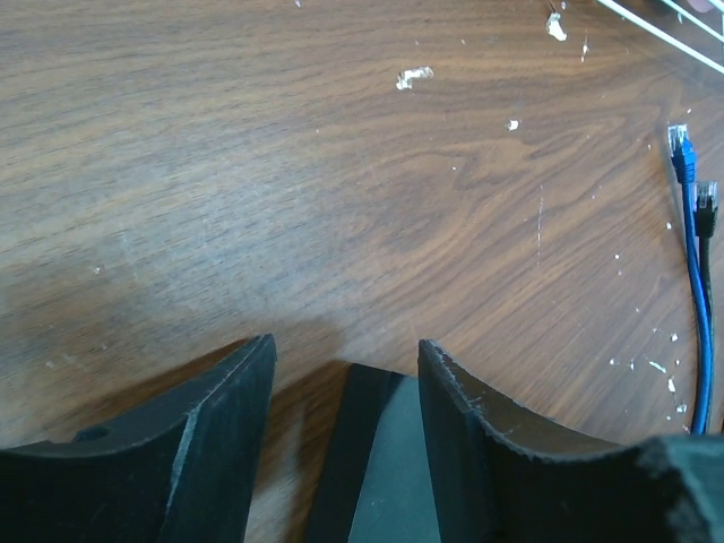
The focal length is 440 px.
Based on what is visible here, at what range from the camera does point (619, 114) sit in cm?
29.5

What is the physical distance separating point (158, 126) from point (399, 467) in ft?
0.447

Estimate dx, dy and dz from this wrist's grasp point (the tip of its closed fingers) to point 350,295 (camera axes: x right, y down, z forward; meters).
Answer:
(0.001, -0.016, 0.024)

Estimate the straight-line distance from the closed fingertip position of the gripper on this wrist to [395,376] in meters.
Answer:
0.020

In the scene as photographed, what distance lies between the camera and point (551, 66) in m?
0.253

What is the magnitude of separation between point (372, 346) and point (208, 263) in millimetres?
71

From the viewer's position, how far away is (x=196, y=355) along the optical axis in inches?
5.49

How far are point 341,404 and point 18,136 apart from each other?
0.424 feet

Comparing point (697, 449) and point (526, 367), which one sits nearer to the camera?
point (697, 449)

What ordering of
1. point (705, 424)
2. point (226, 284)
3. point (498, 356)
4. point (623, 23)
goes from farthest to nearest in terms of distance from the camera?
point (705, 424), point (623, 23), point (498, 356), point (226, 284)

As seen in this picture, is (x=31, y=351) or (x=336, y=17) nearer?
(x=31, y=351)

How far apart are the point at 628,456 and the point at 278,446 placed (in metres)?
0.134

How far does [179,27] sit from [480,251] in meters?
0.152

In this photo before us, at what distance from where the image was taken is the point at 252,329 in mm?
150

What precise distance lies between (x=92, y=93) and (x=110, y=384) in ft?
0.277

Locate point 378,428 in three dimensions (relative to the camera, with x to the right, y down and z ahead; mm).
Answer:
(3, 51, 146)

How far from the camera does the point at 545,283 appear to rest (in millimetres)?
241

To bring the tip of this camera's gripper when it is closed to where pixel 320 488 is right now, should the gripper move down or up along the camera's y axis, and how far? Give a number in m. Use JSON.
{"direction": "down", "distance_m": 0.052}

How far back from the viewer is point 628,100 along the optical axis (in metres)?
0.302

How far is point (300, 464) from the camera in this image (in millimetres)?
157

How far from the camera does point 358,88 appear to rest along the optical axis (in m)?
0.178

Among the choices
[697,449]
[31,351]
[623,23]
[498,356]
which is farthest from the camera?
[623,23]

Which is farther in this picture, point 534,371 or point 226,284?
point 534,371

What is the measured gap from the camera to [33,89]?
119 millimetres

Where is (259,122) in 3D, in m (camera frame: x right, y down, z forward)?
(-0.039, -0.054, 0.154)

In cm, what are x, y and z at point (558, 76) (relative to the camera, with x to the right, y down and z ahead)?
(11.1, -11.7, 25.7)

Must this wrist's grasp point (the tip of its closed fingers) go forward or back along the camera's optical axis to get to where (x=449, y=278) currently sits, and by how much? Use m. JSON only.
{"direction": "forward", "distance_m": 0.053}
